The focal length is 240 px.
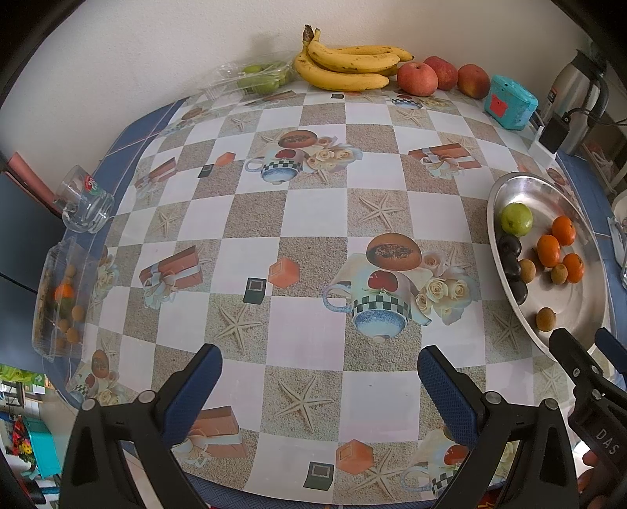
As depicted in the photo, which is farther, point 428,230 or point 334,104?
point 334,104

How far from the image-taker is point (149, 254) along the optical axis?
0.26m

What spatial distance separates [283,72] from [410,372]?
1.597ft

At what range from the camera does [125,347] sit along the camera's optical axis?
0.22 m

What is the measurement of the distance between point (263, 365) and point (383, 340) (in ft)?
0.35

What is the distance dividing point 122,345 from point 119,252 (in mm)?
141

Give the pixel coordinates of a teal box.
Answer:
(509,102)

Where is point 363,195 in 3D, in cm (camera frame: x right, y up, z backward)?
(4.9, 8.6, -24.6)

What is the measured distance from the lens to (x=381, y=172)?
0.26 meters

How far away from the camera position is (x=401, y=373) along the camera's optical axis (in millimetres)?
182

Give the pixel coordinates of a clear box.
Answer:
(58, 297)

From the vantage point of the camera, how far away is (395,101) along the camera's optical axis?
303mm

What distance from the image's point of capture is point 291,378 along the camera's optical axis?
0.626 feet

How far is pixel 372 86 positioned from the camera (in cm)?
30.9

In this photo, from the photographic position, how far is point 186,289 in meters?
0.23

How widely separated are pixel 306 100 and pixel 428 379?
416 millimetres

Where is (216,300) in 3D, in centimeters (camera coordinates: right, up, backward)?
(-9.9, -2.4, -22.3)

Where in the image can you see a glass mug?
(84,204)

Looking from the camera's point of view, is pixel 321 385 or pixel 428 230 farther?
pixel 428 230

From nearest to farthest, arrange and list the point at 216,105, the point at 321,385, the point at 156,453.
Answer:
the point at 156,453 → the point at 321,385 → the point at 216,105
